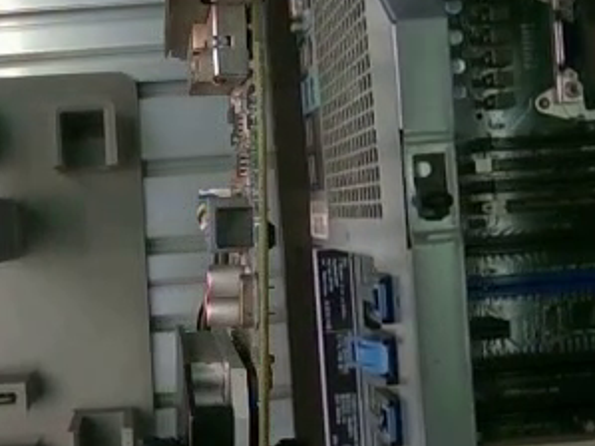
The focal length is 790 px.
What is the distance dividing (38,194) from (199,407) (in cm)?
26.3

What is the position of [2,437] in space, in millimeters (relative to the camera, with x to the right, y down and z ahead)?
(-148, 108, 376)

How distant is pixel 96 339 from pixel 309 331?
0.11m

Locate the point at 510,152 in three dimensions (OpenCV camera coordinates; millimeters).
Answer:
(102, -34, 401)

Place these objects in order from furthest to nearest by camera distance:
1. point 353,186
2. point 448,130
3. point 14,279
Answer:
point 14,279 → point 353,186 → point 448,130

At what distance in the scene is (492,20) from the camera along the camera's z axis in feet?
1.31

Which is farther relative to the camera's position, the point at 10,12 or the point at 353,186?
the point at 10,12

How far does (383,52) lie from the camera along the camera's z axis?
0.824 feet

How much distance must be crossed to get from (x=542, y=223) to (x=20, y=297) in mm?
260

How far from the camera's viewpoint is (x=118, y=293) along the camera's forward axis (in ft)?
1.27

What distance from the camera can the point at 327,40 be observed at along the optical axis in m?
0.33

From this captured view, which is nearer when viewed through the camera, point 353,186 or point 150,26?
point 353,186

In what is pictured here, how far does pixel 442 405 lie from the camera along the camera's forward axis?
242 mm

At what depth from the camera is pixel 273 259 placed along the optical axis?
0.40 metres

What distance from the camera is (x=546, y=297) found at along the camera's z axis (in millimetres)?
406

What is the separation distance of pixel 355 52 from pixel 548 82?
15.7 cm

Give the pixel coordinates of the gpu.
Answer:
[239, 269]

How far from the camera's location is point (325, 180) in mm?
352
